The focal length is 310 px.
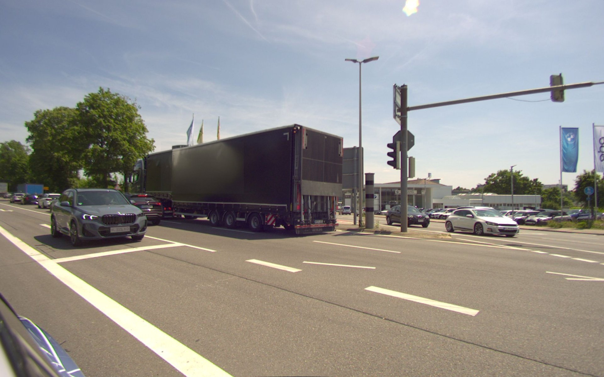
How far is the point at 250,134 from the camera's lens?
13.0m

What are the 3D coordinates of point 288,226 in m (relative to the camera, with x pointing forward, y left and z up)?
(12.27, 0.36, -1.49)

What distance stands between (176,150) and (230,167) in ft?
17.9

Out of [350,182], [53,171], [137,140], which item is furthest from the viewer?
[53,171]

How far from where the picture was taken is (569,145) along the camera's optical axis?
25.5 metres

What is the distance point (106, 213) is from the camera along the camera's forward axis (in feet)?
28.7

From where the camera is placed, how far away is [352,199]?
1257 cm

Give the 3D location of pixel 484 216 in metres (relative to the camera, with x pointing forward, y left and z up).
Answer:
(15.71, -9.36, -1.41)

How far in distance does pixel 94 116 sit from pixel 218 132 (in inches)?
757

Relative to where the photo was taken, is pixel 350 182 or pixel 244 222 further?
pixel 244 222

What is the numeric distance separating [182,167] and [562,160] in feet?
94.9

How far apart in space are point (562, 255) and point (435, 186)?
6810 centimetres

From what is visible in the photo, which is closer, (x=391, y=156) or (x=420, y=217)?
(x=391, y=156)

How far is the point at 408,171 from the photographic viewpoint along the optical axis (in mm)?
13397

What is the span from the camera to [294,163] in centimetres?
1134

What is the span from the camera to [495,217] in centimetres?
1538

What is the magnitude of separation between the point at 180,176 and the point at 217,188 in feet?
12.3

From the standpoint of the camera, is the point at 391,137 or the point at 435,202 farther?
the point at 435,202

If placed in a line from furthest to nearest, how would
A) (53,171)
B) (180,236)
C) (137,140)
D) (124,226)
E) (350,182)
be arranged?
(53,171) > (137,140) > (350,182) > (180,236) > (124,226)

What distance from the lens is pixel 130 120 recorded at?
50.2 metres

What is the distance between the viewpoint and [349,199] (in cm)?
1234

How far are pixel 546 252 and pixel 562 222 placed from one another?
71.5ft

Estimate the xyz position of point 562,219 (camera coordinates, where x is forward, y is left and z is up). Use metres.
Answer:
(24.99, -21.11, -2.45)
